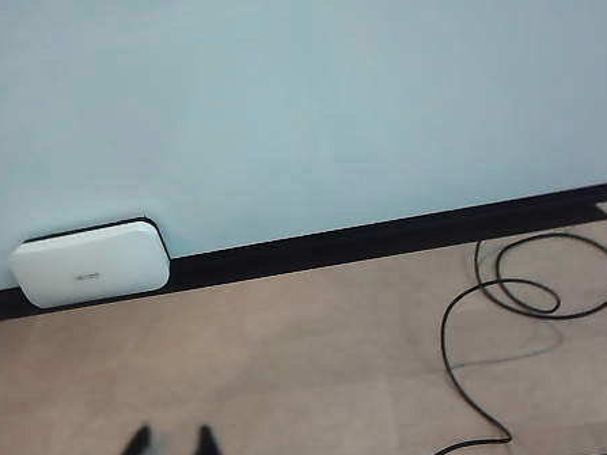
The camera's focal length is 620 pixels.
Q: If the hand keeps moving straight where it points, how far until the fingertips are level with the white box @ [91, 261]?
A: approx. 33.5 cm
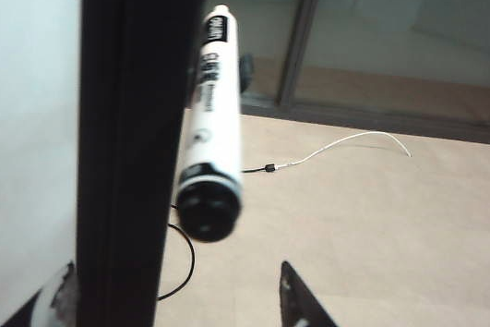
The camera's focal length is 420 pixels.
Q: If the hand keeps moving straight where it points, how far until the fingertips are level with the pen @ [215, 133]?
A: approx. 2.0 cm
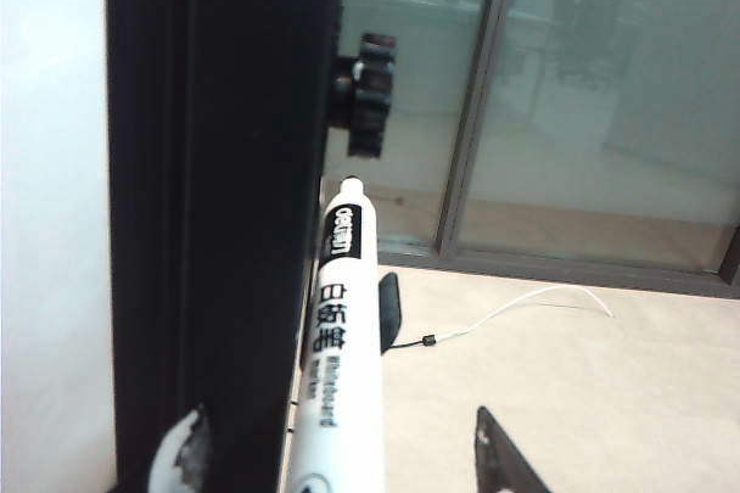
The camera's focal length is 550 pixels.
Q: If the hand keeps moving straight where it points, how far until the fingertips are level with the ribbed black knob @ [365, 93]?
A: approx. 2.3 cm
